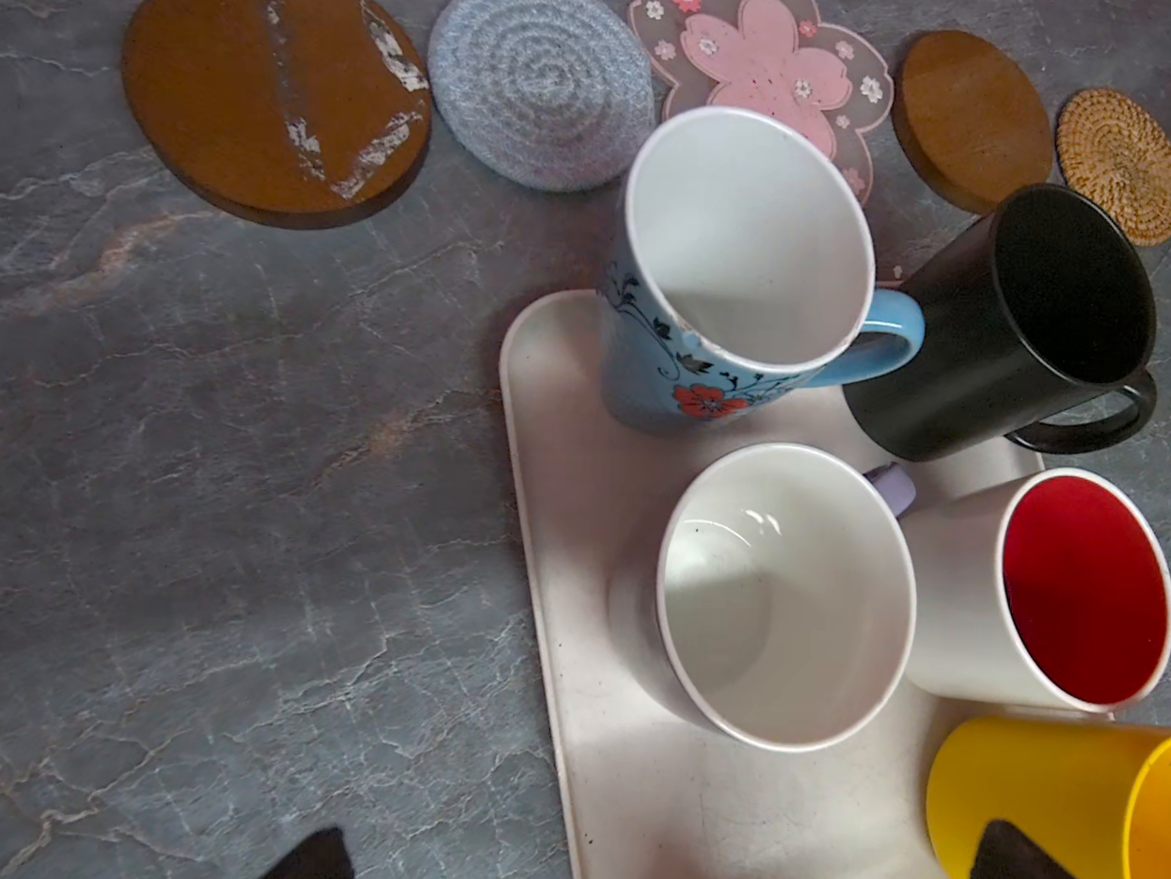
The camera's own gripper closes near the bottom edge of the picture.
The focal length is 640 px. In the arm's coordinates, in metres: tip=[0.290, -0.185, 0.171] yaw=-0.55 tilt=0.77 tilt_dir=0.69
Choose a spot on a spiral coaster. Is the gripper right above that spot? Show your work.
Spiral coaster: pixel (539, 66)
Going straight down, the gripper lands at: (534, 746)
Offset right in the image ~ -0.013 m
Offset up in the image ~ 0.283 m
Image right, in the arm's axes = (cos(yaw), sin(yaw)) = (cos(-0.55), sin(-0.55)) = (0.853, -0.523)
Image up, in the arm's axes = (-sin(yaw), cos(yaw)) = (0.523, 0.853)
Move = offset right * image right + offset up * image up = -0.013 * (0.853, -0.523) + 0.283 * (0.523, 0.853) = (0.137, 0.248) m
New position = tip + move = (0.290, -0.185) + (0.137, 0.248) = (0.427, 0.063) m
Length of the move = sqrt(0.137**2 + 0.248**2) = 0.283 m
Lined up (within 0.02 m)? 0.283 >= 0.02, so no
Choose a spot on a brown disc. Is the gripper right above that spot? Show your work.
Brown disc: pixel (276, 82)
Going straight down, the gripper lands at: (534, 746)
Offset right in the image ~ -0.115 m
Offset up in the image ~ 0.240 m
Image right, in the arm's axes = (cos(yaw), sin(yaw)) = (cos(-0.55), sin(-0.55)) = (0.853, -0.523)
Image up, in the arm's axes = (-sin(yaw), cos(yaw)) = (0.523, 0.853)
Move = offset right * image right + offset up * image up = -0.115 * (0.853, -0.523) + 0.240 * (0.523, 0.853) = (0.027, 0.265) m
New position = tip + move = (0.290, -0.185) + (0.027, 0.265) = (0.317, 0.080) m
Length of the move = sqrt(0.027**2 + 0.265**2) = 0.266 m
Lined up (within 0.02 m)? 0.266 >= 0.02, so no
